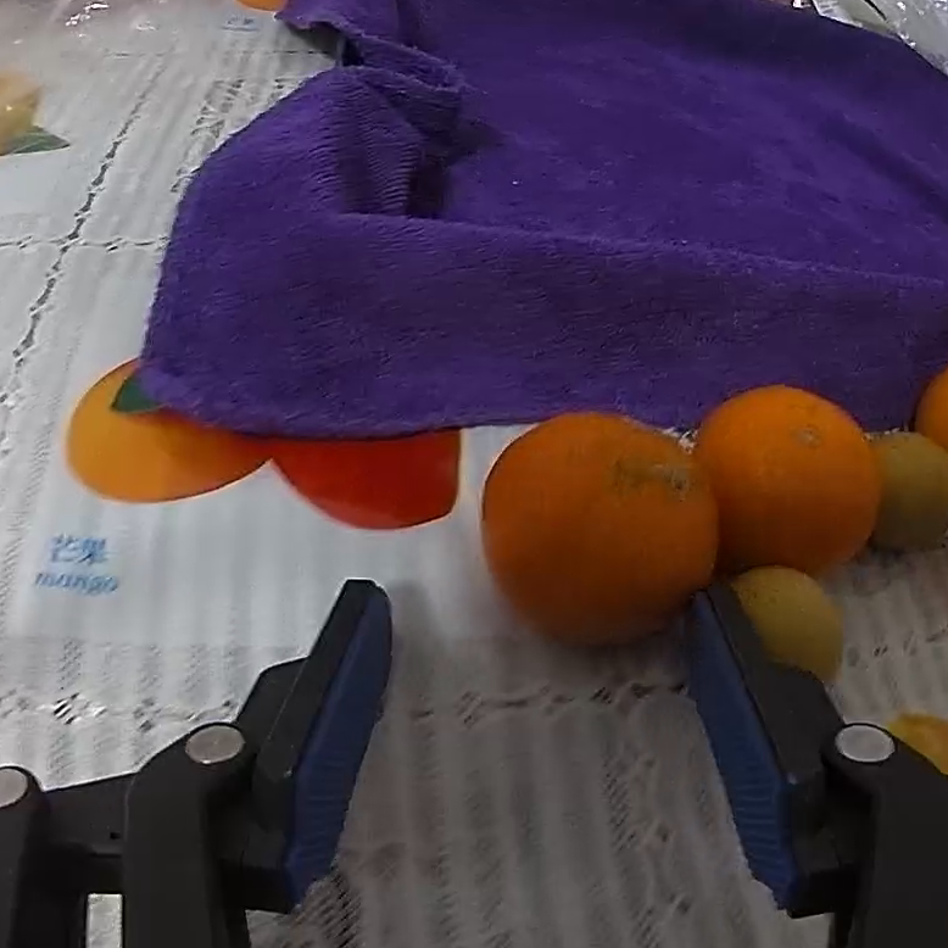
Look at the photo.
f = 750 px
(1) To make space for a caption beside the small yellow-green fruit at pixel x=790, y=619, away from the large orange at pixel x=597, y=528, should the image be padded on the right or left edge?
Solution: right
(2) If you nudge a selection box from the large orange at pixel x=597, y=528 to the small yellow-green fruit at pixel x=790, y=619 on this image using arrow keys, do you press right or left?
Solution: right
